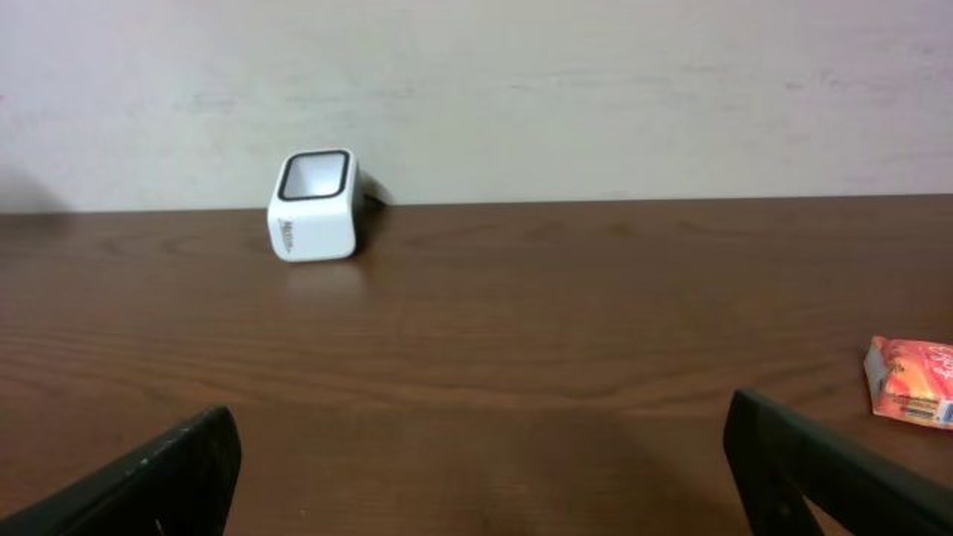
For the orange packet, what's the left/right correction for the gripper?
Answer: Right by 25.8 cm.
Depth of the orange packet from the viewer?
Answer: 28.3 cm.
